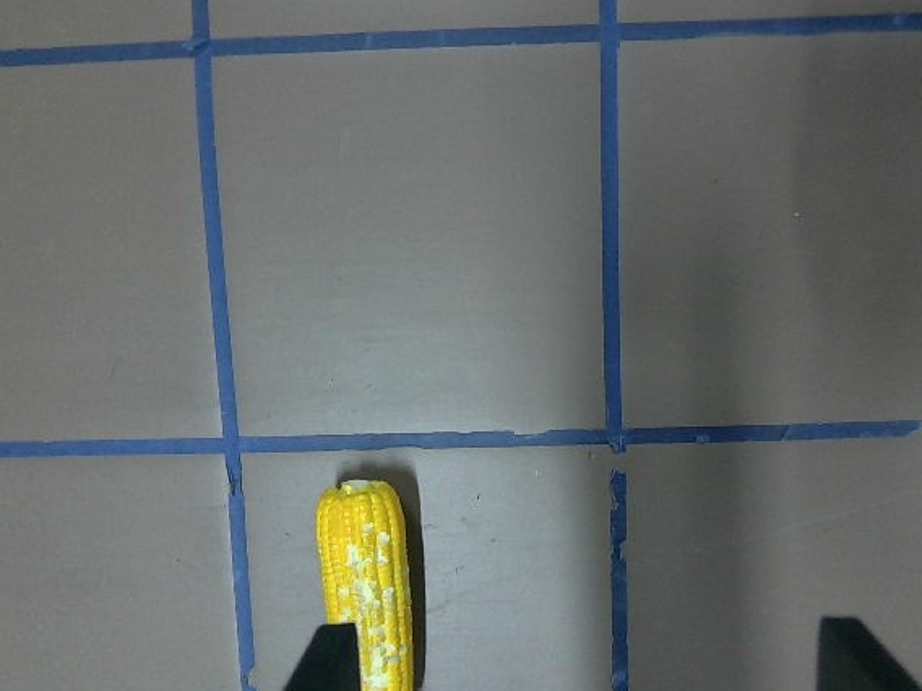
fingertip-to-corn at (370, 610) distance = 11.5 inches
